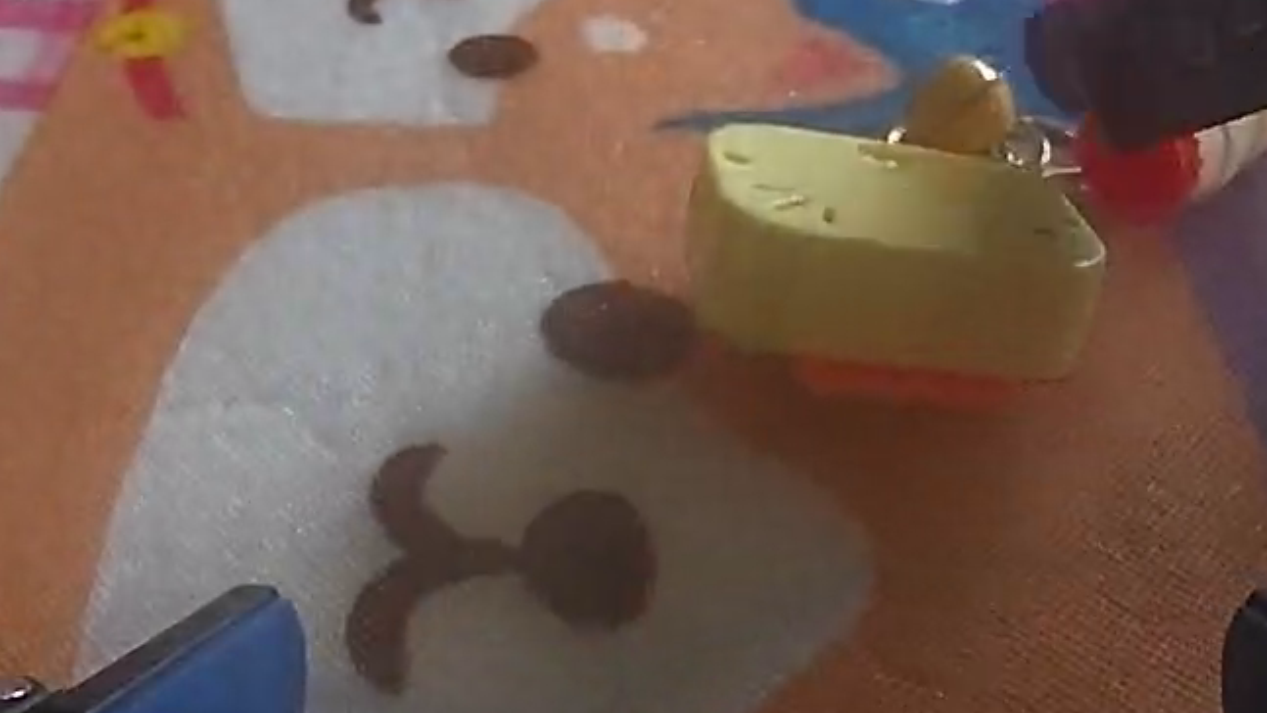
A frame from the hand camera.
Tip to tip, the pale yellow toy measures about 0.055 meters.
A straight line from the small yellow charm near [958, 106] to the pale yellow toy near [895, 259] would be 0.059 meters long.
